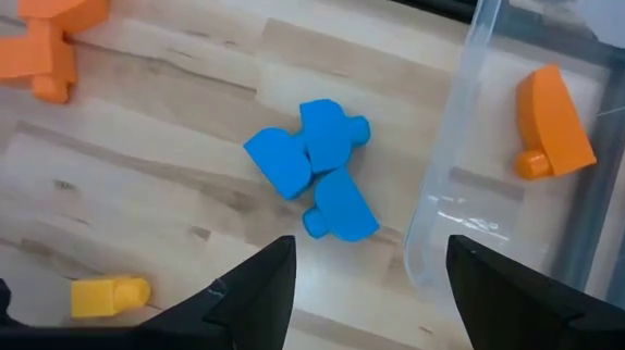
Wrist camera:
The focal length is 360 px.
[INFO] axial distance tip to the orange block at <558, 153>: 20.5 cm
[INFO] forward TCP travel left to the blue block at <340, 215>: 18.8 cm
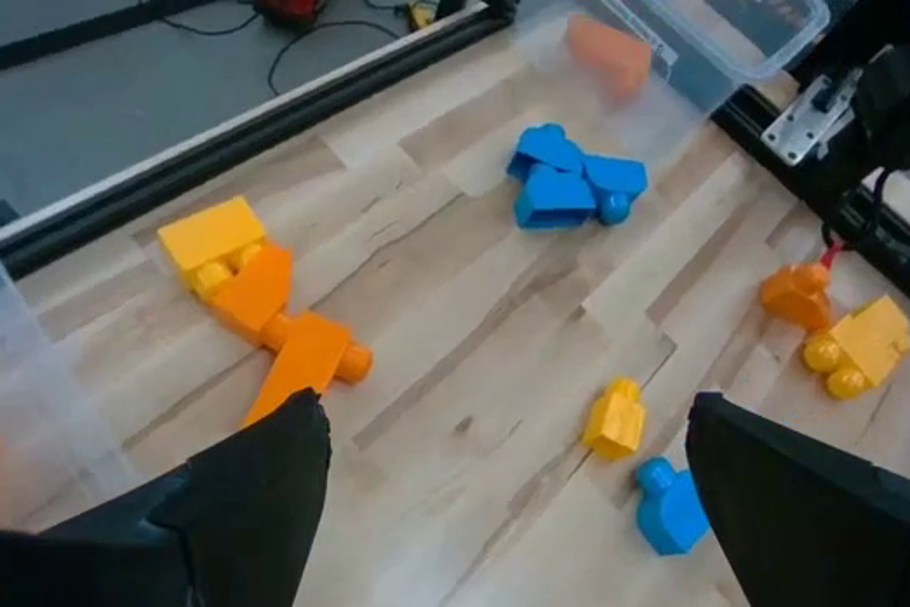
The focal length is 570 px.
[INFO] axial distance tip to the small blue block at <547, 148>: 44.0 cm
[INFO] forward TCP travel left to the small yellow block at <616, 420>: 27.1 cm
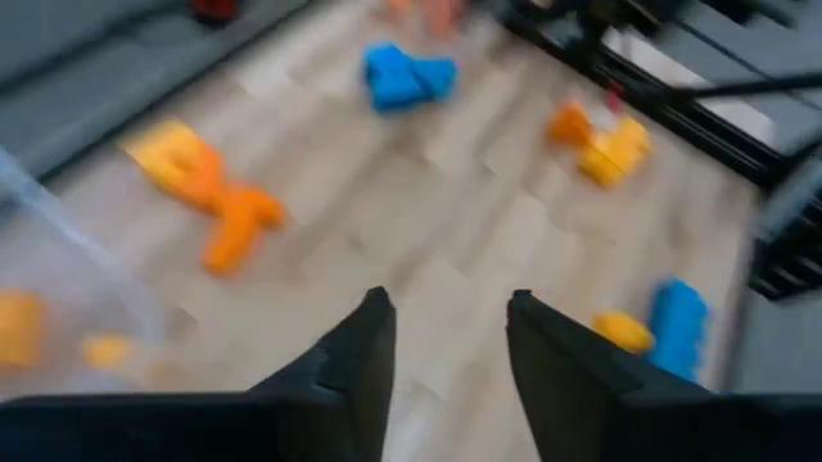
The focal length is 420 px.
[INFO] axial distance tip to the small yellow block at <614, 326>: 30.2 cm
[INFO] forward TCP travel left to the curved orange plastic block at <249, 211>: 31.3 cm
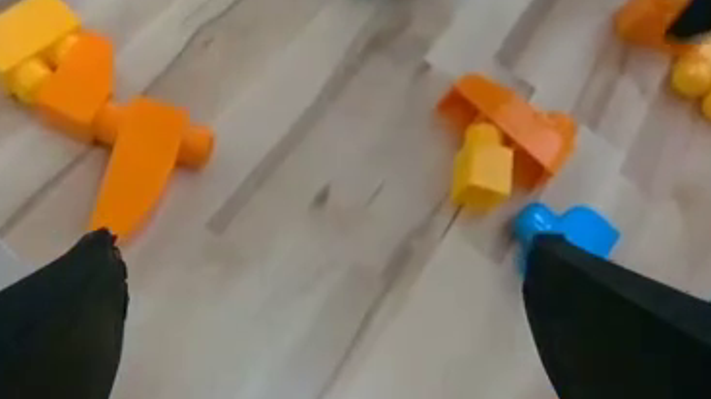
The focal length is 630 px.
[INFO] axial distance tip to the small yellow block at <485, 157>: 31.1 cm
